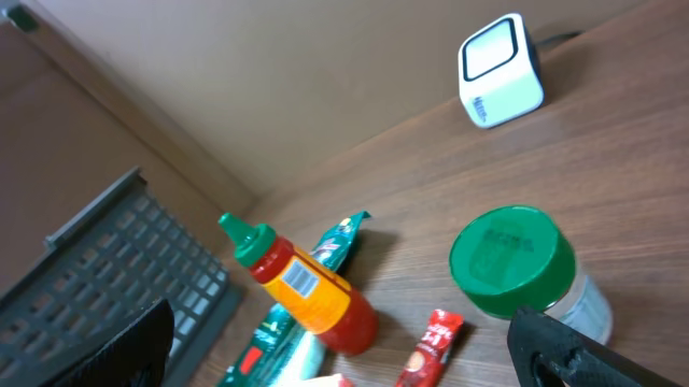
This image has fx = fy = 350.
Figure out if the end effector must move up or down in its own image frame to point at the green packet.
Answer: Down.
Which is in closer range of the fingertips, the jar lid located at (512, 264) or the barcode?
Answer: The jar lid.
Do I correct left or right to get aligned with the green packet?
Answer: Left.
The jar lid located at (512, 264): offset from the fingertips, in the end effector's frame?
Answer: Right: 0.092 m, then down: 0.043 m, then forward: 0.084 m.
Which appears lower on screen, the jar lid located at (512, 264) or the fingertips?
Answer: The fingertips.
